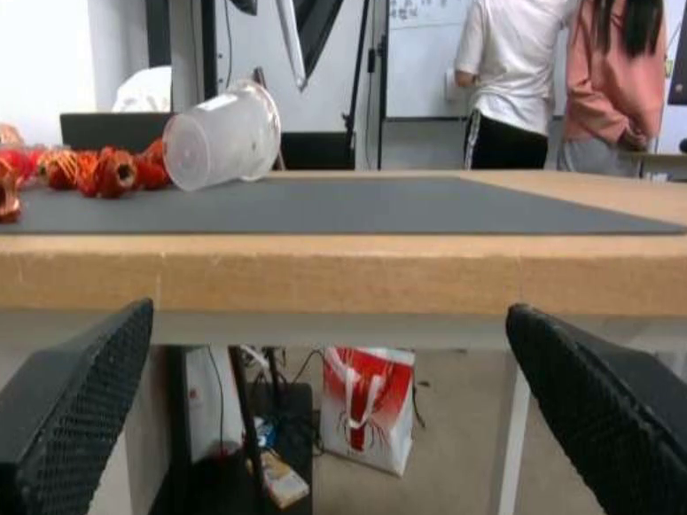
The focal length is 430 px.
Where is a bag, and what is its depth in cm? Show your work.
Position in the image: (368, 382)
Edge pixels: (321, 408), (412, 413)
Size in the image = √((412 - 321)² + (413 - 408)²) = 91 px
Actual size ≈ 29.0 cm
Distance from the camera = focal length × actual size / size in the image = 430 × 29.0 / 91 = 137.0 cm
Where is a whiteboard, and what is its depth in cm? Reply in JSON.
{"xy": [430, 3], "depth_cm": 229.5}
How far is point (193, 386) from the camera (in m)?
1.14
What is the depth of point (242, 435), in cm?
121.9
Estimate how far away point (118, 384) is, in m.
0.09
